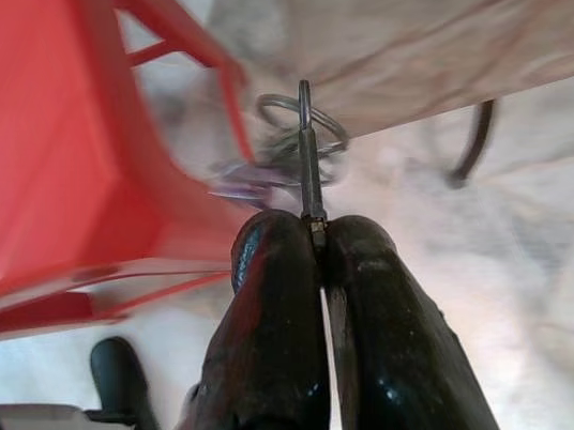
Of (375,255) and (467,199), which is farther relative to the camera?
(467,199)

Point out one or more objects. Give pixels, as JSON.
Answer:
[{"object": "keys", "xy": [310, 166]}]

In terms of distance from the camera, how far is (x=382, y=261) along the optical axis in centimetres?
7.3

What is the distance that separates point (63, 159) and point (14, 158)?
0.096 ft

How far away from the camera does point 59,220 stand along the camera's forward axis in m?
0.246

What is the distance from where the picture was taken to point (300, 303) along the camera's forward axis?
64mm

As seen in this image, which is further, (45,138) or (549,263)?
(549,263)

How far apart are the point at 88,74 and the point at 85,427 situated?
0.386m

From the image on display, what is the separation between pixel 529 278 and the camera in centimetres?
59.7

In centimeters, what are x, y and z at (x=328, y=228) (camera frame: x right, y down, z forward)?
(0.9, 0.3, 9.5)

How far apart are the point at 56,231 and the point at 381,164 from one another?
0.481 meters

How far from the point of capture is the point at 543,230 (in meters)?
0.595

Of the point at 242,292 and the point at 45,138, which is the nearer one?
the point at 242,292

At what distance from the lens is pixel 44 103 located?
254 mm

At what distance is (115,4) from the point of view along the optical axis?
0.340 m

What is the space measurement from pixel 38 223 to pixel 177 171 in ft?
0.345

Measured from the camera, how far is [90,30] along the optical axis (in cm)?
28.0

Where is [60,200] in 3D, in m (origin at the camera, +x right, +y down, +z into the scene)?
(-0.128, -0.008, 0.247)
